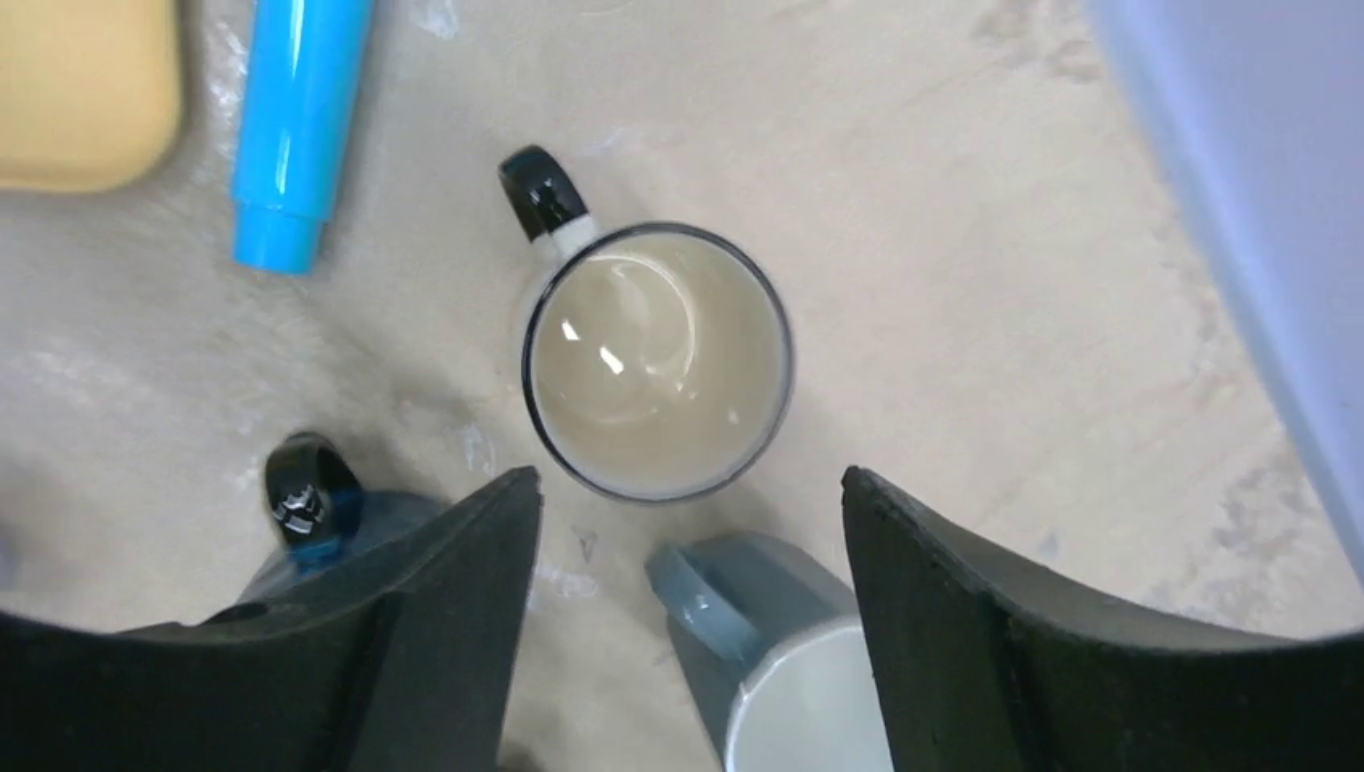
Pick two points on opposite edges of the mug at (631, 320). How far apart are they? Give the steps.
Physical span ≈ 8.2 cm
Endpoints: (524, 332), (782, 305)
Span in pixels = √((782 - 524)² + (332 - 305)²) = 259 px
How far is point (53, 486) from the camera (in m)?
0.247
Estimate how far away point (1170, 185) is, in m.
0.384
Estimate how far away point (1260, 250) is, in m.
0.407
